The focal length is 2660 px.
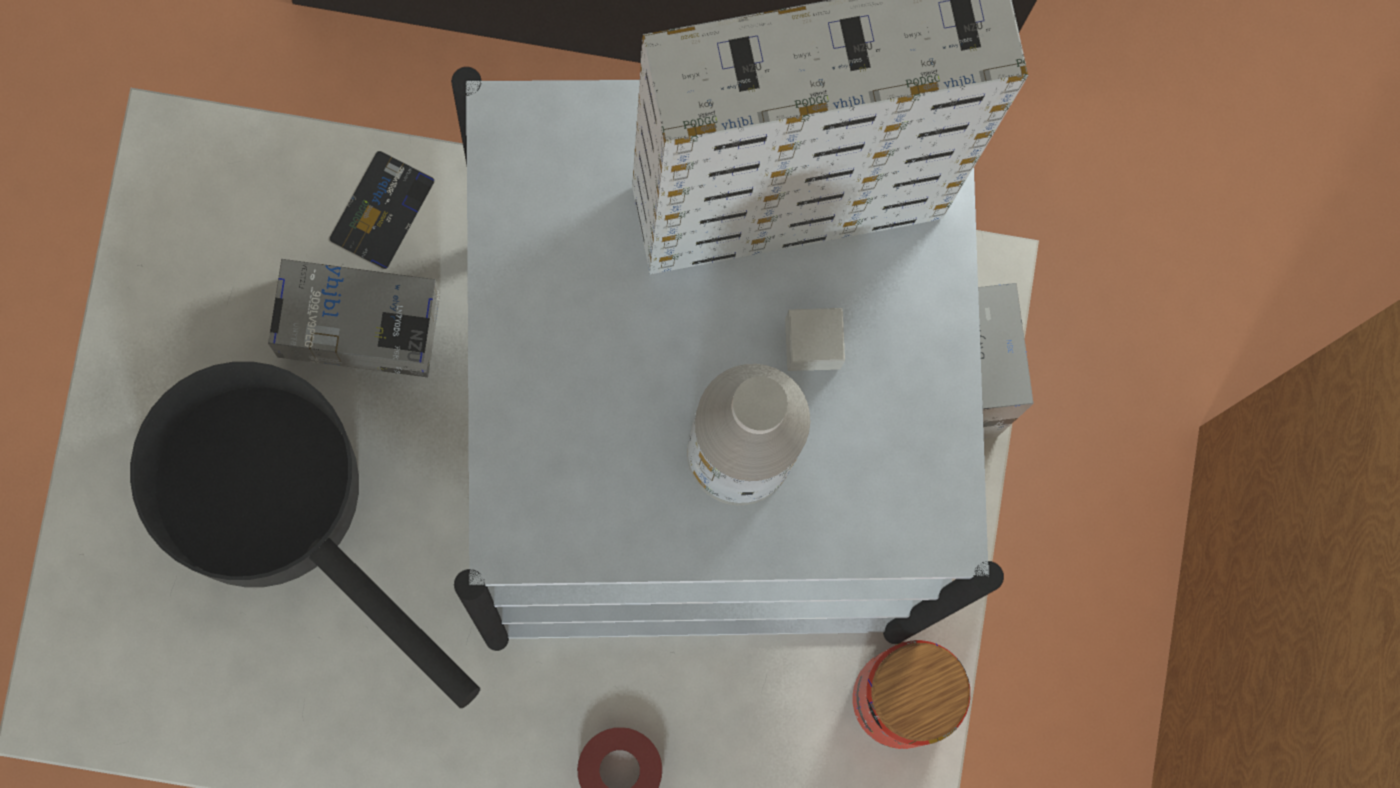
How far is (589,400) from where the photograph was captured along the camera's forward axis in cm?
164.5

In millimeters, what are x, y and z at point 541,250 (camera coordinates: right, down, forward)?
(-99, -90, 1659)

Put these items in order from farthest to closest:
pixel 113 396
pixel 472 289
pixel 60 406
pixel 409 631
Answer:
pixel 60 406 → pixel 113 396 → pixel 409 631 → pixel 472 289

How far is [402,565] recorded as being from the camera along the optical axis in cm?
212.8

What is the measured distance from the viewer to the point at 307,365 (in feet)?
7.056

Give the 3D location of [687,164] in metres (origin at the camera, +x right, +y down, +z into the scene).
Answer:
(-0.007, -0.120, 1.389)

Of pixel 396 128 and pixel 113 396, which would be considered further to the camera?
pixel 396 128

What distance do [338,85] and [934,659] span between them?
49.95 inches

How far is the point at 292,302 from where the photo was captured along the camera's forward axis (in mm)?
2091

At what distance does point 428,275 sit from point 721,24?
2.817 ft

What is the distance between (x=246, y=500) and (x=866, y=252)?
0.679 meters

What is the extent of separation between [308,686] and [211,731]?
84 millimetres

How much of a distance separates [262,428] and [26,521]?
0.856 metres

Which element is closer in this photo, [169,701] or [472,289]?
[472,289]

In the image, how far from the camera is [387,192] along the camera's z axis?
217.5 cm

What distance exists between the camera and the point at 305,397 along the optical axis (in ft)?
6.987

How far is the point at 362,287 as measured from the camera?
6.875ft

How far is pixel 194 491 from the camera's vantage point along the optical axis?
6.977 ft

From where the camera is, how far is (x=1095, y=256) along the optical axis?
2.992 metres

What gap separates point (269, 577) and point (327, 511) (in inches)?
4.21

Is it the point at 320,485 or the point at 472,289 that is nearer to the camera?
the point at 472,289

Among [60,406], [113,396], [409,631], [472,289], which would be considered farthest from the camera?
[60,406]

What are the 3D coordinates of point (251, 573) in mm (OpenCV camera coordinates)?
(-358, 143, 2118)
